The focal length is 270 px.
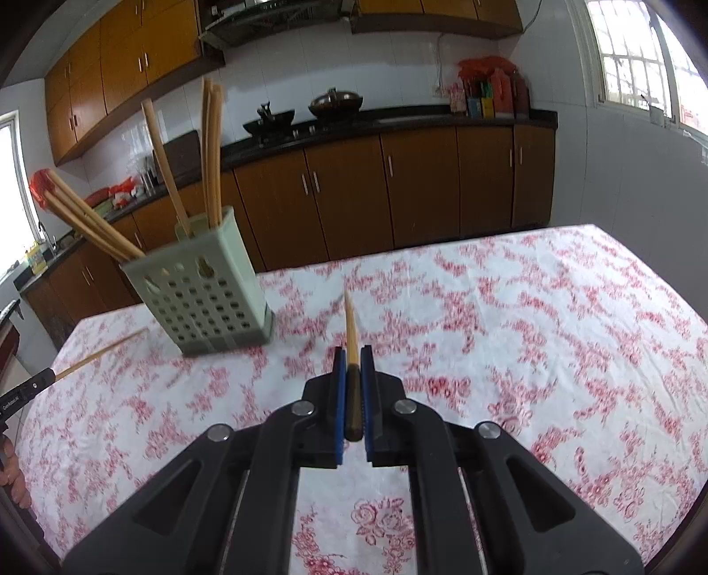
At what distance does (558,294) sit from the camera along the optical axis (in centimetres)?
26.7

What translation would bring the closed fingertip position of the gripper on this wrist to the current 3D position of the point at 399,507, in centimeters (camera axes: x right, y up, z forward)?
(3.0, -10.9, 0.6)

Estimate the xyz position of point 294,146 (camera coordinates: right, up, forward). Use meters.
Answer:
(-0.279, 0.685, 1.162)

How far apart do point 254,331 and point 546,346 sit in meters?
0.30

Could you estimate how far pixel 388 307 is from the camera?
12.06 inches

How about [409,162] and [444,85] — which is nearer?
[409,162]

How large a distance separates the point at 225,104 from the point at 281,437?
6.683 ft

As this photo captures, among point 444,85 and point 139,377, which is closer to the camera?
point 139,377

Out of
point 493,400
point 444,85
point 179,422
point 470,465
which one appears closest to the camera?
point 470,465

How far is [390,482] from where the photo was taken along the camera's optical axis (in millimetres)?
152

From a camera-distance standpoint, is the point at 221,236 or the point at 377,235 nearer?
the point at 221,236

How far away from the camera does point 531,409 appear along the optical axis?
16.9cm

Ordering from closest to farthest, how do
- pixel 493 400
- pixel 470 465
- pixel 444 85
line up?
pixel 470 465 → pixel 493 400 → pixel 444 85

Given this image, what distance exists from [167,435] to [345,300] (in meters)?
0.25

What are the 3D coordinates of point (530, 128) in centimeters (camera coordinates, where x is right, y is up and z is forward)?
(103.9, 93.5, 113.3)

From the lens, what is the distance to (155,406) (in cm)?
22.4

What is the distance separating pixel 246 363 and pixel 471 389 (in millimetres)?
222

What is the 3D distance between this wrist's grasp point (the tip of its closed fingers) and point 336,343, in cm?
14.8

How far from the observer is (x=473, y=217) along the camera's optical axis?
4.790 ft

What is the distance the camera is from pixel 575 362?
188mm

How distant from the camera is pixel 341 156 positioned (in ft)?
3.98

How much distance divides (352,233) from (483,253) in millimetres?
1144

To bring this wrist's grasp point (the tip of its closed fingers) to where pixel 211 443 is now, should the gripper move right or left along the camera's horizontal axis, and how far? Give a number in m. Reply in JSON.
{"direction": "left", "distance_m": 0.041}

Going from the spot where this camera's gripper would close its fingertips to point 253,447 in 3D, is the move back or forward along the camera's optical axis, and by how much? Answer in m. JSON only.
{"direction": "back", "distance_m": 0.062}

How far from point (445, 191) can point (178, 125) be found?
6.182 feet

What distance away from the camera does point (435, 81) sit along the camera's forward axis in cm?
142.0

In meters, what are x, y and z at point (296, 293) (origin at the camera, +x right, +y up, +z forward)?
(-0.075, -0.007, 0.356)
